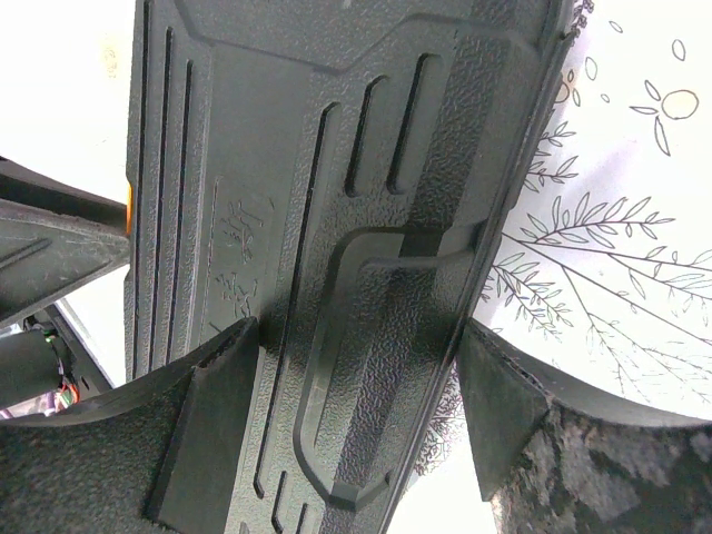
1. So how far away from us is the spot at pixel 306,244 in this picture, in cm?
About 12.4 cm
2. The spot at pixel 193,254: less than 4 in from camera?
No
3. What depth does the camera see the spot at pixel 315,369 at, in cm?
About 13.1 cm
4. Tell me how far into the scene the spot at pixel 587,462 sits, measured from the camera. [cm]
About 6.1 cm
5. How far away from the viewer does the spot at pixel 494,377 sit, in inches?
About 4.0 in
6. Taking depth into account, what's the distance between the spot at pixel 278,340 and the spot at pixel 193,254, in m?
About 0.049 m
